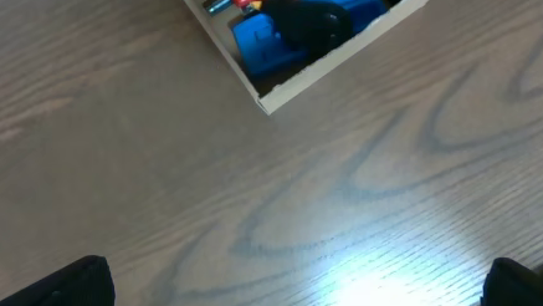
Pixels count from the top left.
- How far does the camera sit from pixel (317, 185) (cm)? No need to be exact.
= 40
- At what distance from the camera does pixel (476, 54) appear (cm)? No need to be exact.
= 38
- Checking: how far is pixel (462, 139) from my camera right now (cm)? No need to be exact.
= 38
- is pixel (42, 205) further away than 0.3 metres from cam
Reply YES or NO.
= YES
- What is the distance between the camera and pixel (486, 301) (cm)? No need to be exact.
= 9
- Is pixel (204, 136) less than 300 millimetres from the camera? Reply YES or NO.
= NO
